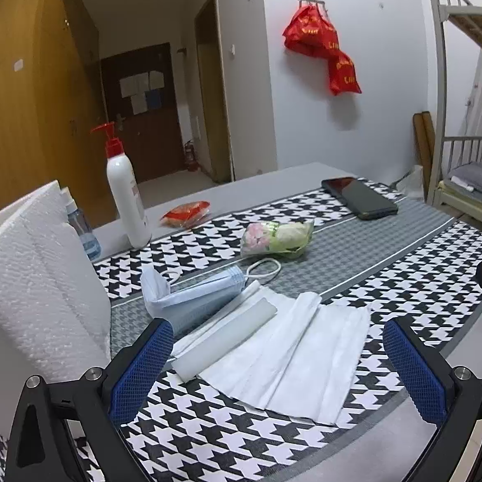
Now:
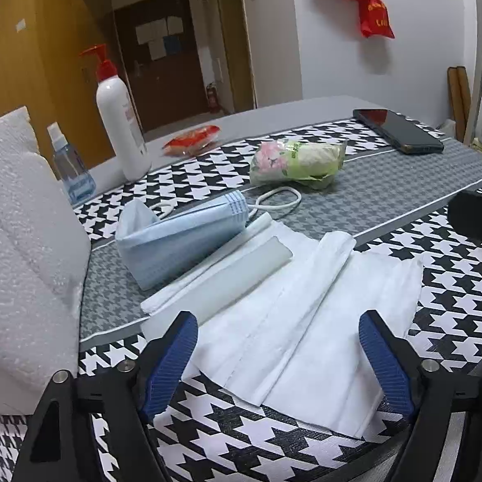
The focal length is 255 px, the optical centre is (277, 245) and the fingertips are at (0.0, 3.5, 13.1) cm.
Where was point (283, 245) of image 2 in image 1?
[270, 304]
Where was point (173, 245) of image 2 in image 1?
[191, 306]
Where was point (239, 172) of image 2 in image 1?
[230, 245]
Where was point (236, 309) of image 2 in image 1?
[240, 350]
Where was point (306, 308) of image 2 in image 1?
[288, 346]
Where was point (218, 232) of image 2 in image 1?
[223, 296]
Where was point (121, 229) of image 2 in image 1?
[150, 294]
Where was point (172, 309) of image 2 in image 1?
[192, 352]
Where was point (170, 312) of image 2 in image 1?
[192, 353]
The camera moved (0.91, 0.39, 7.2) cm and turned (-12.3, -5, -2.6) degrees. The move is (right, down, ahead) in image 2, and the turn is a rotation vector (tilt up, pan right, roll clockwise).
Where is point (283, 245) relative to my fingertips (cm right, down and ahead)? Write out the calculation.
In image 1: (270, 304)
Lens distortion: small
Corrected for the turn = (270, 304) rotated by (12.3, 5, 2.6) degrees = (291, 248)
Parallax in x = 291 - 283 = 8 px, too small to triangulate
Depth: about 17.3 cm
Right of the camera = (x - centre x) * depth / focal length = (283 - 277) * 17.3 / 255 = 0.4 cm
Down from the camera = (y - centre y) * depth / focal length = (245 - 245) * 17.3 / 255 = 0.0 cm
From the fingertips = (right, down, depth) - fingertips = (0.4, 0.0, 17.3) - (0.0, 3.5, 13.1) = (0.4, -3.5, 4.2) cm
If I closed now, would that point be between the fingertips? no
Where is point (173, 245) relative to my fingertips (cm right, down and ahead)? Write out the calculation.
In image 1: (191, 306)
Lens distortion: small
Corrected for the turn = (191, 306) rotated by (12.3, 5, 2.6) degrees = (216, 246)
Parallax in x = 216 - 173 = 43 px
Pixels from centre = 216 - 277 = -61 px
Depth = (focal length * move right - pixels from centre * move ahead) / parallax = (255 * 0.91 - (-61) * 7.2) / 43 = (232.05 - (-439.2)) / 43 = 671.25 / 43 = 15.6 cm
Right of the camera: about -6.7 cm
Down from the camera: about 0.0 cm
From the fingertips = (right, down, depth) - fingertips = (-6.7, 0.0, 15.6) - (0.0, 3.5, 13.1) = (-6.7, -3.5, 2.5) cm
If I closed now, would that point be between the fingertips? no
